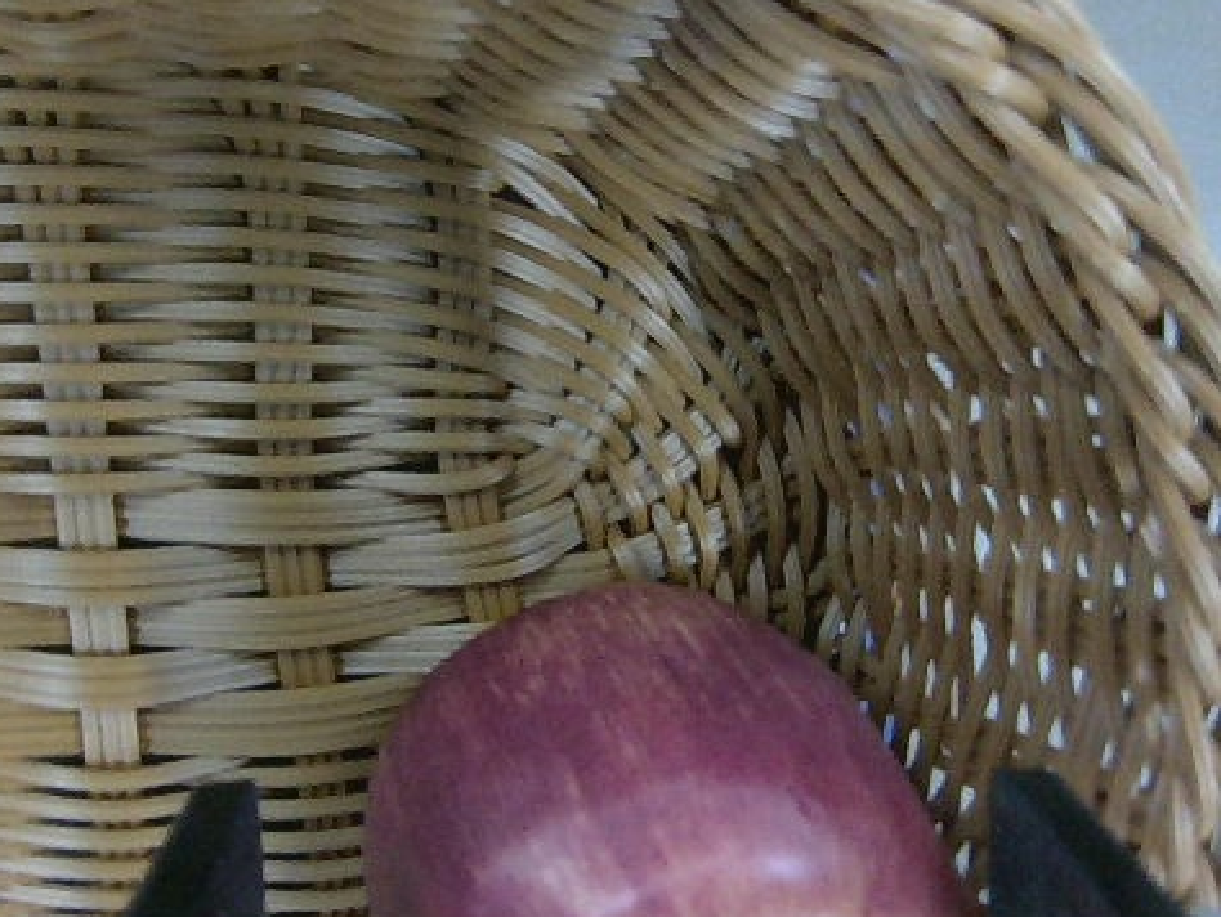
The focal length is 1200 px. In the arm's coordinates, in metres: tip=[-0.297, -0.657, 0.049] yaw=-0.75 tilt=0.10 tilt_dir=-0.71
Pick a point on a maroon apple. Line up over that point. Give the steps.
Maroon apple: at (665, 810)
Spot straight below the gripper: (616, 802)
Error right in the image ~ 0.002 m
Error up in the image ~ 0.010 m
Image right, in the arm's axes = (cos(yaw), sin(yaw)) = (cos(-0.75), sin(-0.75)) = (0.732, -0.682)
Image up, in the arm's axes = (-sin(yaw), cos(yaw)) = (0.682, 0.732)
Move = error right * image right + error up * image up = 0.002 * (0.732, -0.682) + 0.010 * (0.682, 0.732) = (0.008, 0.006) m
Goal = tip + move = (-0.297, -0.657) + (0.008, 0.006) = (-0.289, -0.651) m
Distance to move = sqrt(0.008**2 + 0.006**2) = 0.010 m
Lined up to begin with (within 0.02 m)? 0.010 < 0.02, so yes
